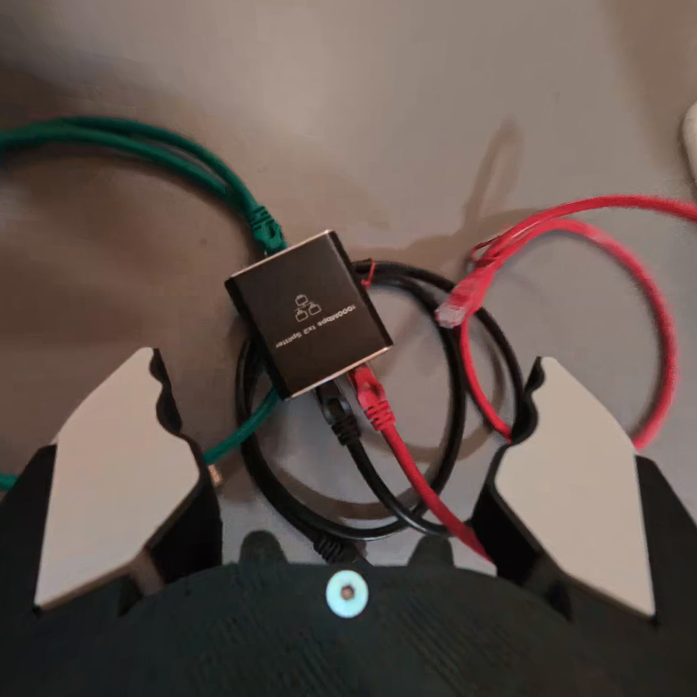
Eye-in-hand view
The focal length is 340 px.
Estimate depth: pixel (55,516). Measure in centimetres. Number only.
6.3

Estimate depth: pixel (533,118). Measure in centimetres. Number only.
21.7

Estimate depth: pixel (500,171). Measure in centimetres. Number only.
20.9

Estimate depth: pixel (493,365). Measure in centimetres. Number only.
20.0

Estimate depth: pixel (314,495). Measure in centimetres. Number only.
17.6

